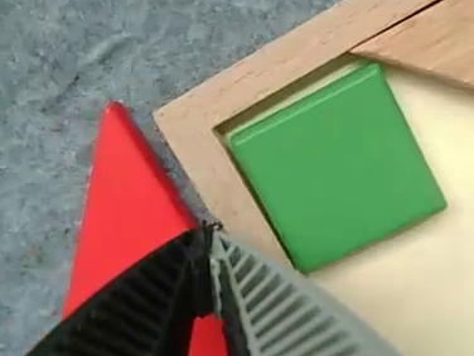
If the green square were shoved sideways into the red triangle at 136,211, which side of the green square would take the hit, right or left, as the camera sees it? left
If you swept your gaze across the photo from one side edge to the other, which edge, right or left, should you start from to reach the red triangle at 136,211 as late as possible? right
From the camera's viewpoint, on which side of the small tan triangle at 473,38 is the green square not located: right or left? right
Hit the small tan triangle at 473,38 sideways toward the nearest side edge of the frame. Which way is that, left or right? right
